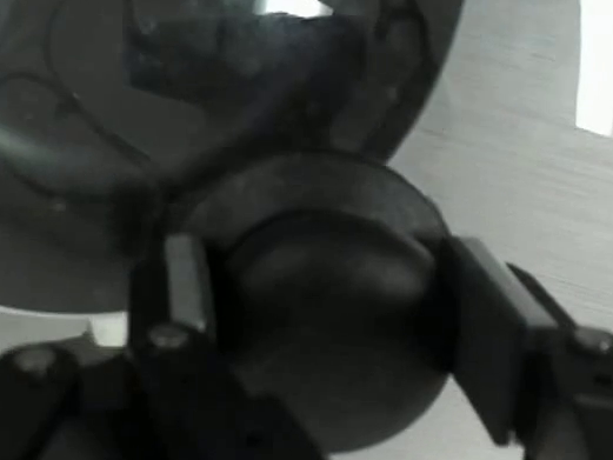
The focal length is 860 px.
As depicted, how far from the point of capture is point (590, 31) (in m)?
0.40

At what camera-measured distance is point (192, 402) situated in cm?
10.7

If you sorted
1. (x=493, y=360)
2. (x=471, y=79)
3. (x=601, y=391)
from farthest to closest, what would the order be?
(x=471, y=79)
(x=493, y=360)
(x=601, y=391)

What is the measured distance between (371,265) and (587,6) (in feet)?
0.91

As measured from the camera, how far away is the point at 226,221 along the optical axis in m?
0.16

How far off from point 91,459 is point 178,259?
4.5cm

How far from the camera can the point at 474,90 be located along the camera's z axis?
1.313 ft

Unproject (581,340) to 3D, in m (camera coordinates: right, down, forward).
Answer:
(0.039, 0.016, 0.134)

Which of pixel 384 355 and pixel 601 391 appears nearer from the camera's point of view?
pixel 601 391

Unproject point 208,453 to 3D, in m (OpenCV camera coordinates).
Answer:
(-0.011, 0.025, 0.096)

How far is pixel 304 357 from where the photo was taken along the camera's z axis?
0.504ft

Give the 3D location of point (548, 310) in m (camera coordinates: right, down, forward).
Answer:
(0.037, 0.013, 0.146)

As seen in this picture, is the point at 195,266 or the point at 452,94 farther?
the point at 452,94

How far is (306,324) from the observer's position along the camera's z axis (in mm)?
153

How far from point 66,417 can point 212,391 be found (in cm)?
2.0

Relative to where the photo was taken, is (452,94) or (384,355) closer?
(384,355)

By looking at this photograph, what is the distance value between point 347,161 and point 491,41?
0.24 metres

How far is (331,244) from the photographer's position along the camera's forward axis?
0.15 m

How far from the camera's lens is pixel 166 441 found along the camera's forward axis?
0.11 metres

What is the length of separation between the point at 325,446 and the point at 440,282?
1.43 inches

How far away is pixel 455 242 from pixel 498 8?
246mm

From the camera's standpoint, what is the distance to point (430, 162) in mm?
413

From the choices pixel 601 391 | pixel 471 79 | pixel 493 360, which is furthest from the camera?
pixel 471 79
